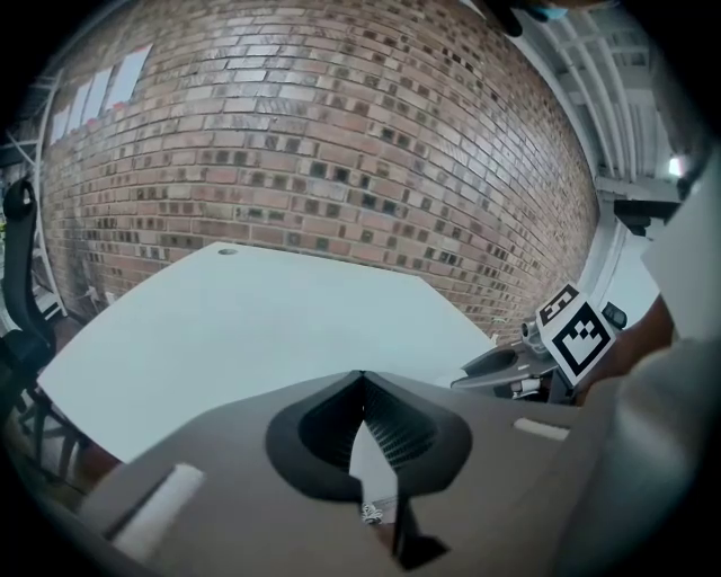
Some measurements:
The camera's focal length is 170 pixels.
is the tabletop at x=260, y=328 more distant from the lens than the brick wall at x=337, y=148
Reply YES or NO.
NO

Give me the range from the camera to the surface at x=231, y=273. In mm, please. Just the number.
336

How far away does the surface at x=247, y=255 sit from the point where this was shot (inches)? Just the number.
18

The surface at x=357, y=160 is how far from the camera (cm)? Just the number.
48

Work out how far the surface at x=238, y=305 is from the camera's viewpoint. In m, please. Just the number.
0.25

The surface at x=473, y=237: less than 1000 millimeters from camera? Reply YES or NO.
YES

